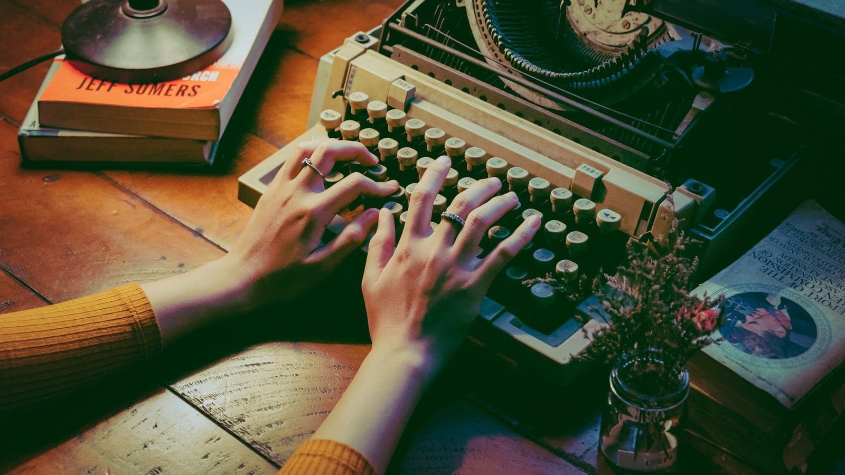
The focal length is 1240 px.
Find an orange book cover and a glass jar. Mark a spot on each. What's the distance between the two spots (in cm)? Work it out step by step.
Orange book cover: pixel (143, 95), depth ~ 107.2 cm
Glass jar: pixel (645, 411), depth ~ 81.0 cm
Gap in the image plane ~ 45.1 cm
Depth gap = 107.2 - 81.0 = 26.2 cm
Straight-line distance = sqrt(gap in the image plane**2 + depth gap**2) = sqrt(45.1**2 + 26.2**2) = 52.2 cm
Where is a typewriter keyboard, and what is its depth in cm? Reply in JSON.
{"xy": [475, 153], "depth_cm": 97.8}
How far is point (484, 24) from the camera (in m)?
1.052
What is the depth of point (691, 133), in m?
0.910
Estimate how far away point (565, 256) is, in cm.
92.7
